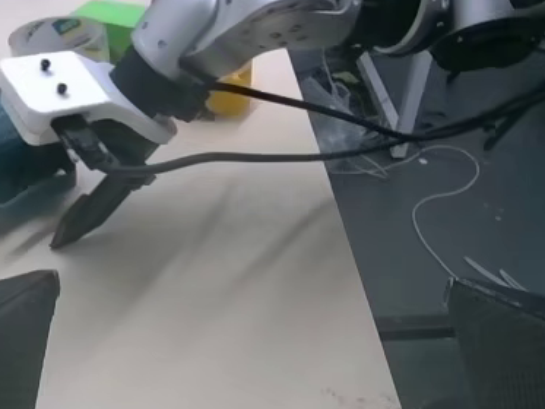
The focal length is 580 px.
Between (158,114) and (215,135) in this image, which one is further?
(215,135)

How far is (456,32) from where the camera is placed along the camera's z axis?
36.9cm

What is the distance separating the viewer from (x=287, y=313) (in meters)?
0.354

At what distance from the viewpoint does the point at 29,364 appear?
0.265ft

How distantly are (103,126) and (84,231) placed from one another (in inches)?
2.93

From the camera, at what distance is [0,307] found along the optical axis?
0.073 meters

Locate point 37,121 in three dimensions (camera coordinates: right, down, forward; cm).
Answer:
(-12.8, -4.5, 30.8)

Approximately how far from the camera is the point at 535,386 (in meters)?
0.078

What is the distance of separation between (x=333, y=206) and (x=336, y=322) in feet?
0.359

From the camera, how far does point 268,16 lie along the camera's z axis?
12.78 inches

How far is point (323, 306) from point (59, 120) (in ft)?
0.629

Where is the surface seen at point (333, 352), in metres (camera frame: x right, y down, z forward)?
(0.035, 0.086, 0.333)

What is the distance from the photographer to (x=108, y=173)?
12.51 inches

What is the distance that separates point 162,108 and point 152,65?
27mm

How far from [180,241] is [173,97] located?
0.101 m

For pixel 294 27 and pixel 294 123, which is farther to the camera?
pixel 294 123

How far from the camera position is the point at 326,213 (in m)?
0.429

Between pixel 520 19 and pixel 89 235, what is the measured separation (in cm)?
30.3

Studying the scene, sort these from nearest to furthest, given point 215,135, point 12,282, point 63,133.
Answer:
point 12,282, point 63,133, point 215,135

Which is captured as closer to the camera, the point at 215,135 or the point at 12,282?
the point at 12,282

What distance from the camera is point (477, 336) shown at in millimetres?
95

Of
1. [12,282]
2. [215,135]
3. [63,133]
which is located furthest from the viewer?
[215,135]

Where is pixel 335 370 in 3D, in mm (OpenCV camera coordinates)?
(35, 94, 324)
